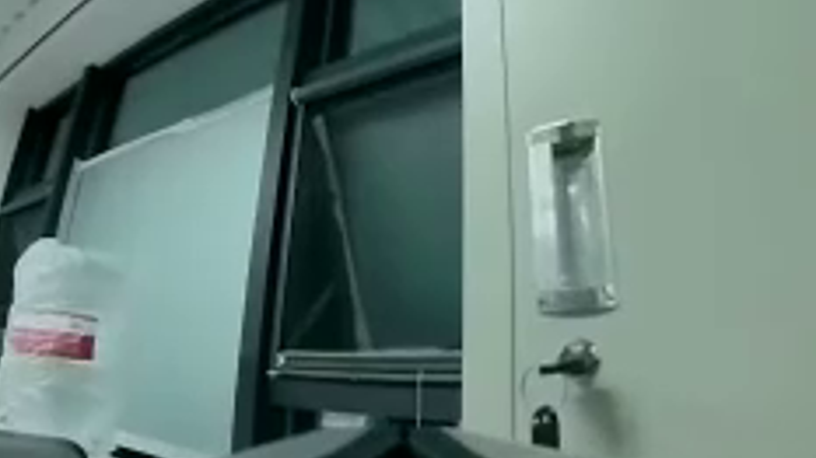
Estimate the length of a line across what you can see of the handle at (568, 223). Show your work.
Real size ≈ 11.1 cm
Endpoints: (557, 120), (578, 315)
Size in pixels = √((578 - 557)² + (315 - 120)²) = 196 px
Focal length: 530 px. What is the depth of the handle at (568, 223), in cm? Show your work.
Depth = focal length · real size / size in pixels = 530 · 11.1 / 196 = 30.0 cm
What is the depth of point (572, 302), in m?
0.26
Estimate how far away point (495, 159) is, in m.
0.32
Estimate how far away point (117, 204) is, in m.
2.17
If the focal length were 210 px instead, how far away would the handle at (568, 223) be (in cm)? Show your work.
Depth = focal length · real size / size in pixels = 210 · 11.1 / 196 = 11.9 cm
